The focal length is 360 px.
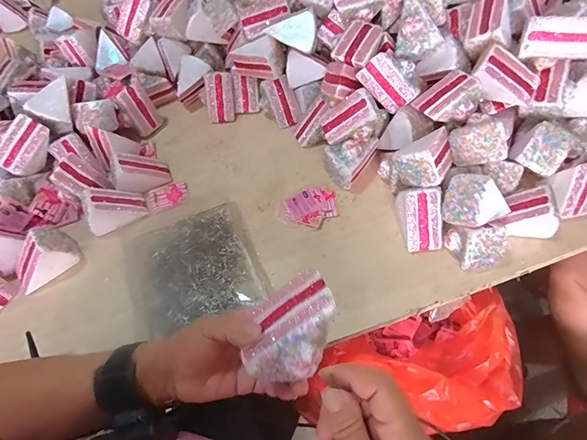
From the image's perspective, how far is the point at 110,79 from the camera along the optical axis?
72.6 centimetres

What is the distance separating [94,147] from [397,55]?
0.552m

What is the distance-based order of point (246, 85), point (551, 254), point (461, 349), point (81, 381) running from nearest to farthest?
point (81, 381)
point (551, 254)
point (461, 349)
point (246, 85)

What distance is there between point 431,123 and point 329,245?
0.821 feet

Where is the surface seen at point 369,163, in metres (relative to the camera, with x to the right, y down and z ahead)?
(0.131, -0.099, 0.625)

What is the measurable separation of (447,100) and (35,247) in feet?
2.123

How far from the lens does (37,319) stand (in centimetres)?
54.2

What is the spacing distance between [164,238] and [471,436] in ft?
4.044

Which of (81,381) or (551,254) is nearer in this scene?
(81,381)

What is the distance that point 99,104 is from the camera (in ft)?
2.140

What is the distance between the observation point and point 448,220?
50.6cm

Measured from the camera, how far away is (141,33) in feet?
2.574

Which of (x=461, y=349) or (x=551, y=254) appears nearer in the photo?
(x=551, y=254)

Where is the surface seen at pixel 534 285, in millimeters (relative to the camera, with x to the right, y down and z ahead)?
(912, 247, 1362)

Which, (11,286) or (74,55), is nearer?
(11,286)

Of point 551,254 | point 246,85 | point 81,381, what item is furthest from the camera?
point 246,85

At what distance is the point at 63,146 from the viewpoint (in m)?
0.650

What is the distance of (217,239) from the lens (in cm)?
56.9

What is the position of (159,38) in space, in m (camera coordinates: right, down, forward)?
(-0.290, -0.393, 0.779)

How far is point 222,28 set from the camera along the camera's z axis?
0.695 meters

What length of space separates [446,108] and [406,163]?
0.343ft

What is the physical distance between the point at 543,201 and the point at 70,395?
0.603 meters

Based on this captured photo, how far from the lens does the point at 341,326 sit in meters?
0.486
